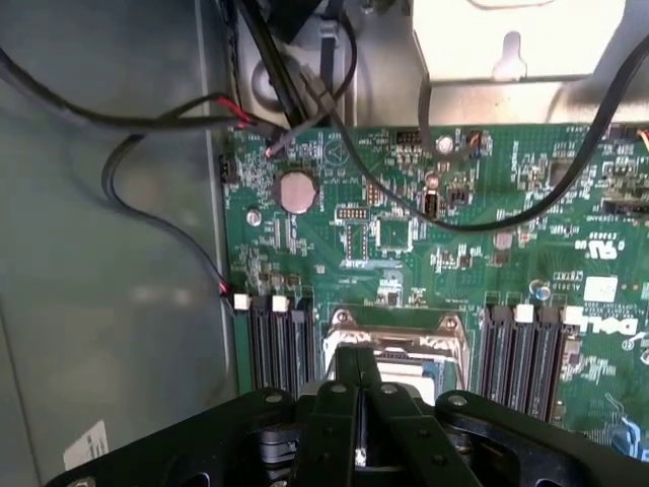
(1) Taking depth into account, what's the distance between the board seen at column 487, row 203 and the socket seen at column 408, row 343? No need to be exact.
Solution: 8 centimetres
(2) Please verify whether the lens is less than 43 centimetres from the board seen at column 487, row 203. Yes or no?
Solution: yes
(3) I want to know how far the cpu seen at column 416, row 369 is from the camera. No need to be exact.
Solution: 21 centimetres
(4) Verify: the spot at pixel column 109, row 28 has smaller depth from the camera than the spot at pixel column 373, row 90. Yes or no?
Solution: yes
